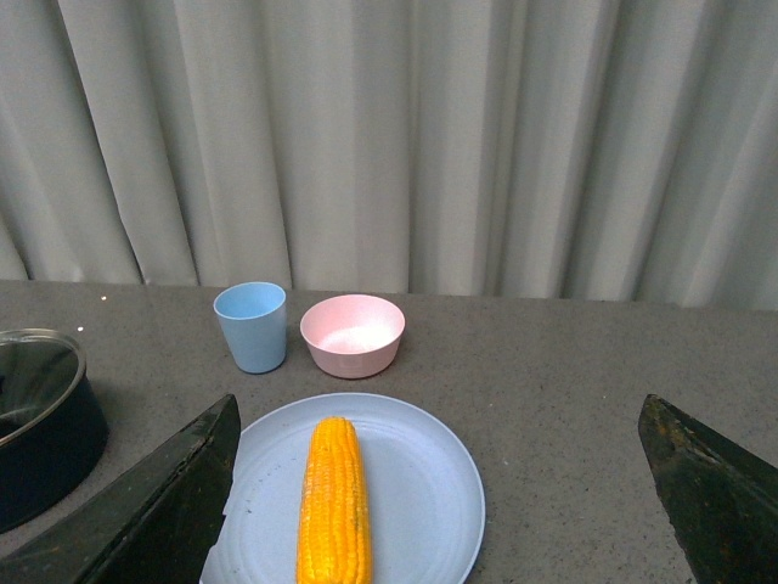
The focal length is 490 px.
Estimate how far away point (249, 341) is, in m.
0.519
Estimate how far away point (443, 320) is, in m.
0.645
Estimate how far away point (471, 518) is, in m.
0.369
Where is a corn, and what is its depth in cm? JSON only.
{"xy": [333, 535], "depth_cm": 32.2}
